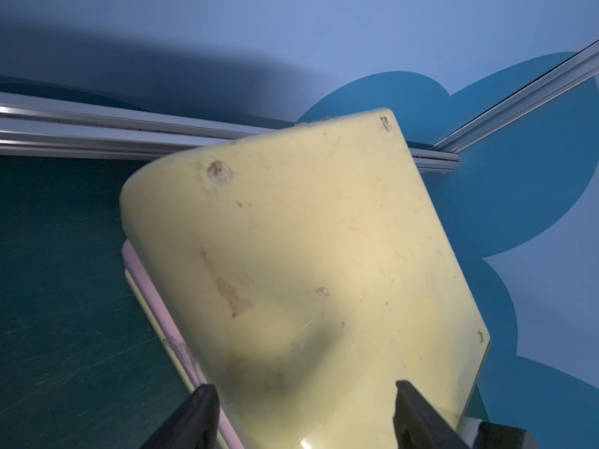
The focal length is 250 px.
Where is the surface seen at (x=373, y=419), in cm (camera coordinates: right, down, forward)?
(3.7, 9.2, 12.3)

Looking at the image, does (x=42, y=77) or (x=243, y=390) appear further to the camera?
(x=42, y=77)

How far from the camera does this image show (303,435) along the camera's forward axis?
102mm

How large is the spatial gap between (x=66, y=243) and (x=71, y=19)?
0.583 feet

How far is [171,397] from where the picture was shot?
0.853 ft

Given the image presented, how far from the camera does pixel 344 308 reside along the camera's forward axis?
128 mm

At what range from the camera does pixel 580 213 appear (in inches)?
17.86

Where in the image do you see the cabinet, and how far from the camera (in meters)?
(302, 253), 0.121 meters

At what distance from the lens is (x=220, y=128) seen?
284 millimetres

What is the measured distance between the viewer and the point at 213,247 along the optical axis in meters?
0.099

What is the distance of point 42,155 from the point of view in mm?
205

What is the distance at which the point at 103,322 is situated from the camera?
9.77 inches

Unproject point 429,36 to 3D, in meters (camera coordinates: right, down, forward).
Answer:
(0.152, -0.206, 0.293)

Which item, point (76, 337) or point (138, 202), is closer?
point (138, 202)

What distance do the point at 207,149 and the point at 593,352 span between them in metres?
0.749

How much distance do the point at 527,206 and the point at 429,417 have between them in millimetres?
638

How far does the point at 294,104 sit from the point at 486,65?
0.296m

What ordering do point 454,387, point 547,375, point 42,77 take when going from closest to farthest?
point 454,387 < point 42,77 < point 547,375
